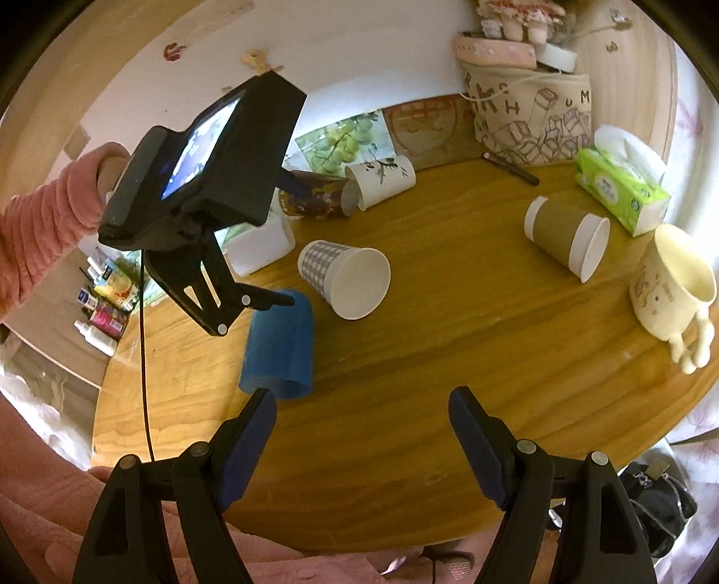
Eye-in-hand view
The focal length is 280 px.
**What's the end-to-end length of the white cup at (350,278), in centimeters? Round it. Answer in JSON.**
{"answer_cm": 9}

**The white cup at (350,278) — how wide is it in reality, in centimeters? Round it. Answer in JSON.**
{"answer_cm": 6}

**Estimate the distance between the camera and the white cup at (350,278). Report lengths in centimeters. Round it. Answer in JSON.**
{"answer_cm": 26}

